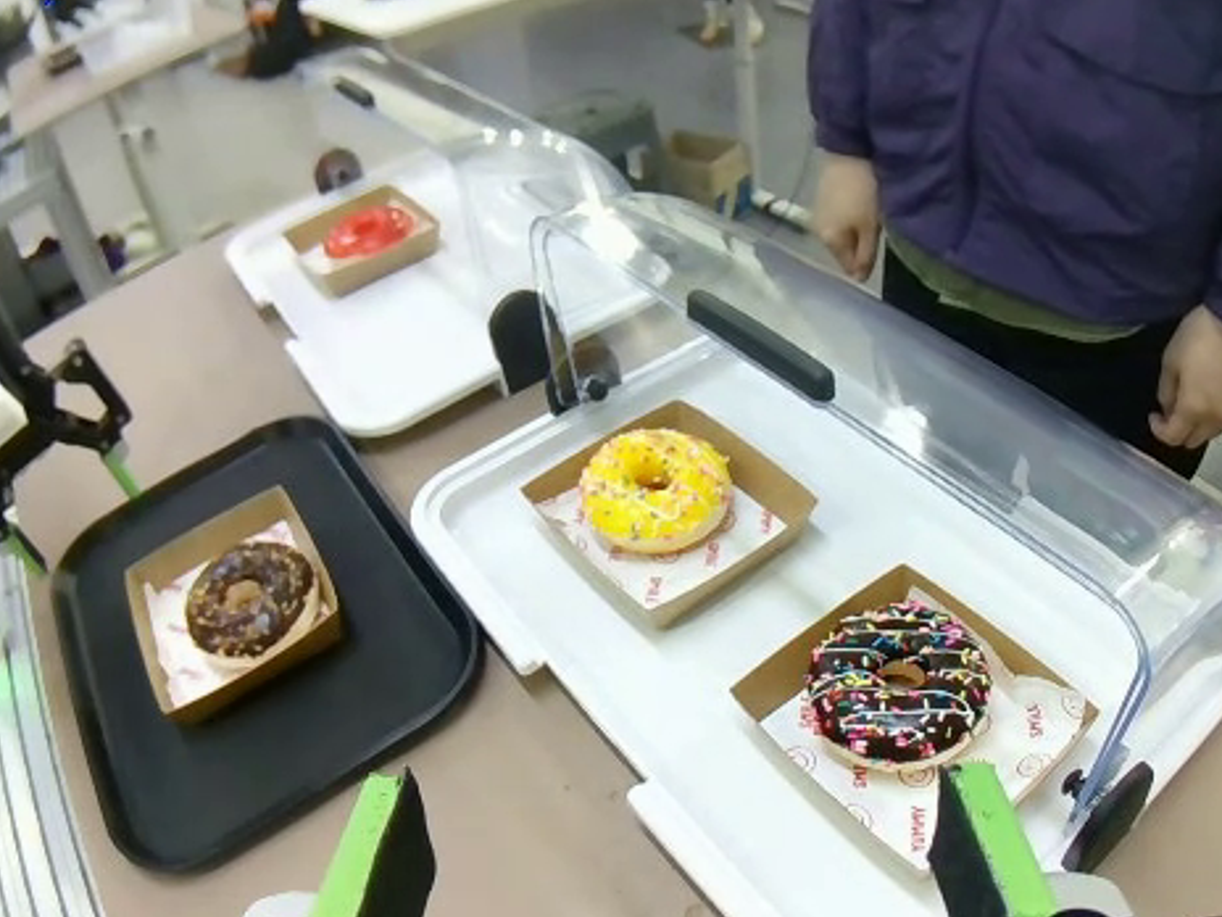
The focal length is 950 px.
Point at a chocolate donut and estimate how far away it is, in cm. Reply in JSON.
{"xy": [902, 681], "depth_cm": 46.5}
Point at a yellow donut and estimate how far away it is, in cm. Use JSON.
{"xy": [654, 488], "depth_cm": 59.7}
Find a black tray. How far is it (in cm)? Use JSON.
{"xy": [188, 797], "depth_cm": 47.7}
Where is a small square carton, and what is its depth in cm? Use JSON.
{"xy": [262, 509], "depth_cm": 62.5}
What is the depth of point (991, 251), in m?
0.688
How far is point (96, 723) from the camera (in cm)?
51.4
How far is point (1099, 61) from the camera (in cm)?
52.8
